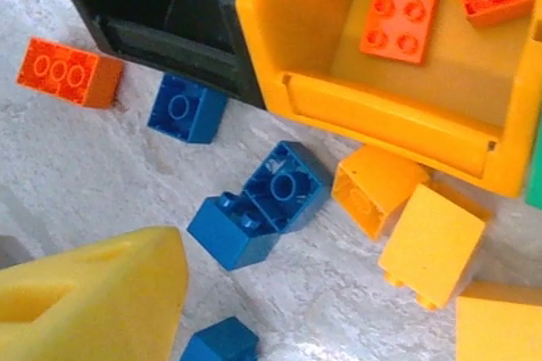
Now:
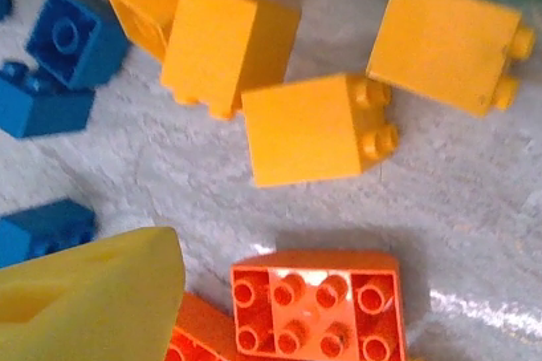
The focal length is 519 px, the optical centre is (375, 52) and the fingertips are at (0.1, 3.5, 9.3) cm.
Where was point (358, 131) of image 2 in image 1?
out of view
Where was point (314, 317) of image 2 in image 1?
out of view
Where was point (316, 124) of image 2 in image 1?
[523, 341]
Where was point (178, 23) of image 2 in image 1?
[406, 218]
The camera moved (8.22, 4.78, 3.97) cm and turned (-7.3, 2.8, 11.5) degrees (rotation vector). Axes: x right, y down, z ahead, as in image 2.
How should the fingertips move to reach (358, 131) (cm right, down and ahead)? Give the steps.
Match in image 1: out of view, so can't triangulate
Depth ≈ 16.1 cm
Right of the camera = (x - centre x) · depth / focal length = (358 - 375) · 16.1 / 519 = -0.5 cm
Down from the camera = (y - centre y) · depth / focal length = (131 - 52) · 16.1 / 519 = 2.5 cm
From the fingertips = (right, down, depth) - fingertips = (-0.5, 2.5, 16.1) - (0.1, 3.5, 9.3) = (-0.6, -1.0, 6.8) cm
Would the fingertips close on that exact spot? no
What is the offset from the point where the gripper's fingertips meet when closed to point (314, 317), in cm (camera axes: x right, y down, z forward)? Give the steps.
Match in image 1: out of view, so can't triangulate
Depth ≈ 17.4 cm
Right of the camera = (x - centre x) · depth / focal length = (314 - 375) · 17.4 / 519 = -2.0 cm
Down from the camera = (y - centre y) · depth / focal length = (317 - 52) · 17.4 / 519 = 8.9 cm
From the fingertips = (right, down, depth) - fingertips = (-2.0, 8.9, 17.4) - (0.1, 3.5, 9.3) = (-2.1, 5.4, 8.1) cm
Would the fingertips close on that exact spot? no
